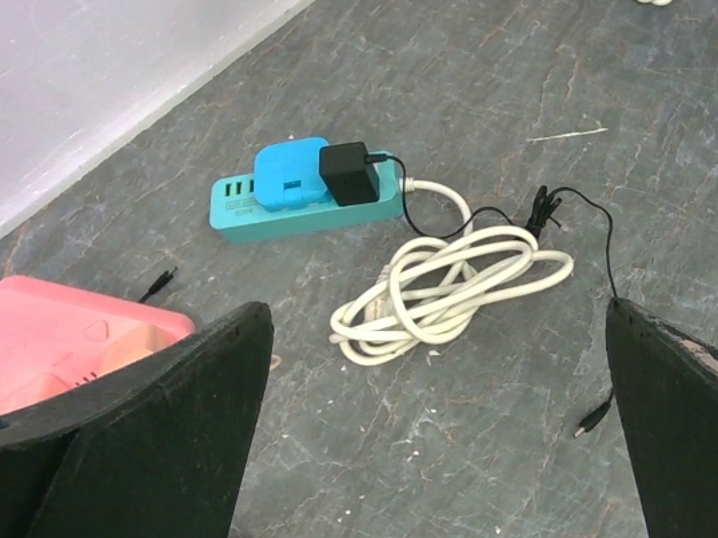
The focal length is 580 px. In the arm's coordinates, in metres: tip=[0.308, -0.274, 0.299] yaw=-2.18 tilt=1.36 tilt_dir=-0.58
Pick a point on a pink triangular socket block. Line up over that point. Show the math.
Pink triangular socket block: pixel (67, 334)
Going straight down, the gripper lands at: (501, 455)
Offset right in the picture ≈ -0.298 m
Offset up in the picture ≈ 0.077 m
Picture right, in the arm's axes = (cos(yaw), sin(yaw)) = (cos(-2.18), sin(-2.18)) = (-0.572, -0.820)
Picture up, in the arm's axes = (-sin(yaw), cos(yaw)) = (0.820, -0.572)
Move = offset right × picture right + offset up × picture up = -0.298 × (-0.572, -0.820) + 0.077 × (0.820, -0.572) = (0.234, 0.200) m
Goal = tip + move = (0.308, -0.274) + (0.234, 0.200) = (0.542, -0.074) m
Length of the move = √(0.234² + 0.200²) = 0.308 m
Lined up before moving (within 0.02 m)? 0.308 ≥ 0.02, so no
